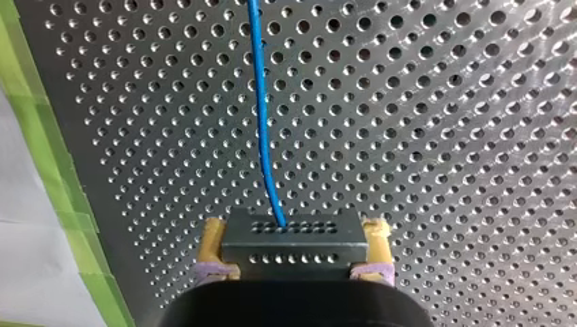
What's the straight distance from the point at (72,124) over to the dark connector block at (293,236), in mm? Answer: 309
What's the straight distance from the point at (37,311) over to the point at (389,71), in mm? Answer: 540
What's the straight distance from the point at (293,248) over to the point at (10,169), in mm? Answer: 400
What's the straight distance from the point at (154,278) over to the point at (87,292), in mm? Answer: 102
I need to know which is nearer the camera, the point at (10,169) or the dark connector block at (293,236). Answer: dark connector block at (293,236)
